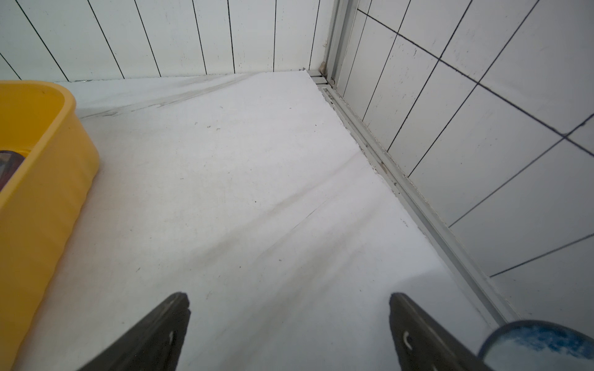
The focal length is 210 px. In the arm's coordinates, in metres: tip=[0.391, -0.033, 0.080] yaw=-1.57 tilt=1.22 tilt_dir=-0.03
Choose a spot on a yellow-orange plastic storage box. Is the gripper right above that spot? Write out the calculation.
Yellow-orange plastic storage box: at (44, 120)
Spot straight below the gripper: (283, 332)
Offset right in the picture ~ -0.237 m
Offset up in the picture ~ 0.149 m
Picture right, in the arm's axes = (cos(yaw), sin(yaw)) = (cos(-1.57), sin(-1.57)) = (0.001, -1.000)
Picture up, in the arm's axes = (-sin(yaw), cos(yaw)) = (1.000, 0.001)
Move = offset right * picture right + offset up * picture up = -0.237 * (0.001, -1.000) + 0.149 * (1.000, 0.001) = (0.149, 0.237) m
New position = tip + move = (0.391, -0.033) + (0.149, 0.237) = (0.540, 0.204) m
Distance to move = sqrt(0.149**2 + 0.237**2) = 0.280 m
Lined up (within 0.02 m)? 0.280 >= 0.02, so no
